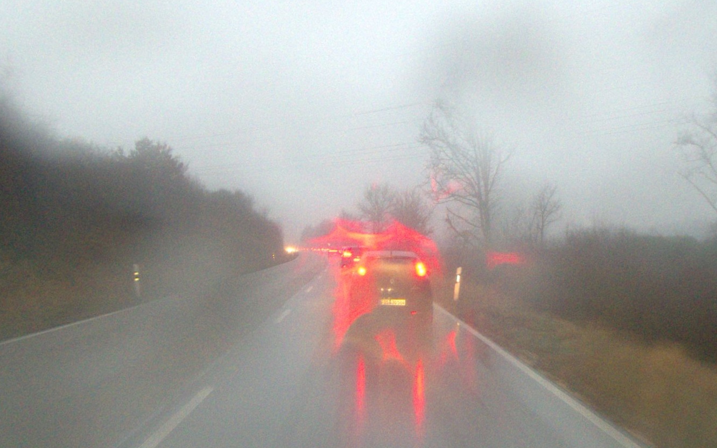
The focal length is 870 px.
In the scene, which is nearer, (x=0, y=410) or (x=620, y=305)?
(x=0, y=410)

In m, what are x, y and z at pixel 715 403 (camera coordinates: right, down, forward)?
(3.37, 1.61, 8.07)

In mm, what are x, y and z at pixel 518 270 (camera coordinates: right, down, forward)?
(6553, 1799, 35415)

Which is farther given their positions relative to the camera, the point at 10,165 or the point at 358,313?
the point at 10,165

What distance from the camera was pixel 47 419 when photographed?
7689 millimetres

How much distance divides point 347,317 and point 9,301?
374 inches

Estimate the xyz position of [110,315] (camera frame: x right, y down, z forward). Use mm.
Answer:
(-5476, 1942, 19431)

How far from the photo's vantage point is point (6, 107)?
25.4 meters

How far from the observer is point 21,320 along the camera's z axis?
17069 mm

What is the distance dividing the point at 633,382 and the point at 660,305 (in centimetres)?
804

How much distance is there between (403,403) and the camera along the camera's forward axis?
15944mm

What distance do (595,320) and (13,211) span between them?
17.6 metres

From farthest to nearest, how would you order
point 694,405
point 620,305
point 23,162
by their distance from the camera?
point 23,162 → point 620,305 → point 694,405

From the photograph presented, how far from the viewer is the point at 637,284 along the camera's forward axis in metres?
20.8

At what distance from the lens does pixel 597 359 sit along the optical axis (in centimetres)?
1105

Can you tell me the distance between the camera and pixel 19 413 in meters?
7.98

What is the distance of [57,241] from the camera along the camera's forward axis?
99.2 feet

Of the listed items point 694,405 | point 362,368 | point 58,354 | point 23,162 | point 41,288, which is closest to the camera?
point 694,405

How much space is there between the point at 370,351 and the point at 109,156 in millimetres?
27182

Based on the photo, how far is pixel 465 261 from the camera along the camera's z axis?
82.6 ft

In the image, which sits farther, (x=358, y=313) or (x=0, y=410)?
(x=358, y=313)

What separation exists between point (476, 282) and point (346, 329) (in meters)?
9.71

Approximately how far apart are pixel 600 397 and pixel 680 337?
25.5ft
